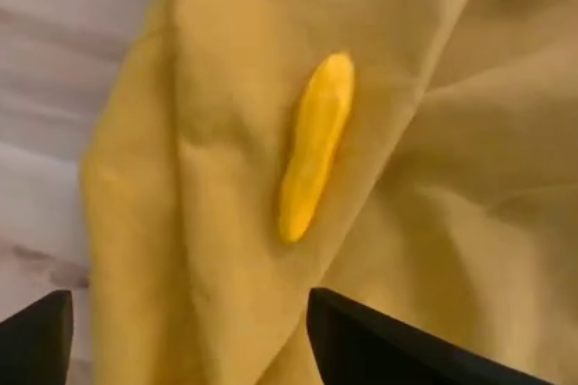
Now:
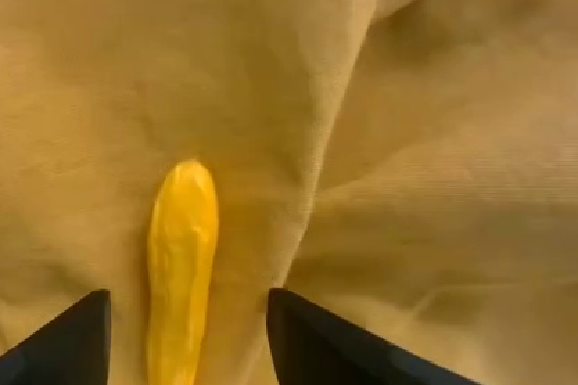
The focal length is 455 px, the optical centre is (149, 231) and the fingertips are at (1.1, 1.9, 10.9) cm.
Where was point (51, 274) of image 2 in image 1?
[231, 122]
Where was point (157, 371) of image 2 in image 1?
[287, 204]
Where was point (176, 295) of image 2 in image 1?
[315, 143]
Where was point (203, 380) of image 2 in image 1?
[317, 220]
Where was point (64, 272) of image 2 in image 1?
[240, 120]
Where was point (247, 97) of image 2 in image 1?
[391, 5]
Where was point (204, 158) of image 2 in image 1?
[352, 51]
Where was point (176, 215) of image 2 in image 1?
[326, 86]
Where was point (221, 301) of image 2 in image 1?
[341, 161]
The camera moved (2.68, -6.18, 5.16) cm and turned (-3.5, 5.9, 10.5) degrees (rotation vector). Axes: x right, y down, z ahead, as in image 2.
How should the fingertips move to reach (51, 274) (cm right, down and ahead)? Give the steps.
In image 1: (231, 122)
Lens distortion: small
Without the rotation = (231, 122) rotated by (3.5, -5.9, -10.5) degrees = (161, 85)
Parallax in y = 85 − 274 = -189 px
Pixels from centre = 85 − 231 = -146 px
Depth = (focal length × move down − pixels from centre × move ahead) ÷ parallax = (455 × (-6.18) − (-146) × 5.16) ÷ (-189) = (-2811.9 − (-753.36)) ÷ (-189) = -2058.54 ÷ (-189) = 10.9 cm
Right of the camera = (x − centre x) × depth ÷ focal length = (51 − 149) × 10.9 ÷ 455 = -2.3 cm
Down from the camera = (y − centre y) × depth ÷ focal length = (274 − 231) × 10.9 ÷ 455 = 1.0 cm
Offset = (right, down, depth) − fingertips = (-2.3, 1.0, 10.9) − (1.1, 1.9, 10.9) = (-3.4, -0.9, 0.0) cm
Would the fingertips close on that exact spot? maybe
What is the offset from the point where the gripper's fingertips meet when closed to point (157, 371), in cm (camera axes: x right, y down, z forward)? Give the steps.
In image 1: (287, 204)
Lens distortion: small
Without the rotation = (287, 204) rotated by (3.5, -5.9, -10.5) degrees = (229, 157)
Parallax in y = 157 − 371 = -214 px
Pixels from centre = 157 − 231 = -74 px
Depth = (focal length × move down − pixels from centre × move ahead) ÷ parallax = (455 × (-6.18) − (-74) × 5.16) ÷ (-214) = (-2811.9 − (-381.84)) ÷ (-214) = -2430.06 ÷ (-214) = 11.4 cm
Right of the camera = (x − centre x) × depth ÷ focal length = (157 − 149) × 11.4 ÷ 455 = 0.2 cm
Down from the camera = (y − centre y) × depth ÷ focal length = (371 − 231) × 11.4 ÷ 455 = 3.5 cm
Offset = (right, down, depth) − fingertips = (0.2, 3.5, 11.4) − (1.1, 1.9, 10.9) = (-0.9, 1.6, 0.5) cm
Would the fingertips close on that exact spot? maybe
